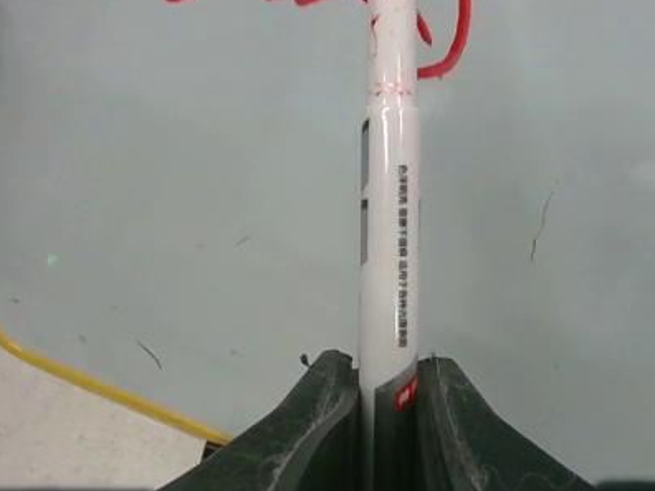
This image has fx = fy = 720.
Which object has the greater depth, pixel (27, 101) or pixel (624, 227)?

pixel (27, 101)

Guess how far pixel (124, 23) is from the lens. In millimetres, please.

approx. 196 mm

distance pixel (149, 98) and pixel (624, 227)
In millimetres, please.

approx. 132 mm

Checking: how far is pixel (363, 433) from my camera right now, in millimetres?

approx. 118 mm

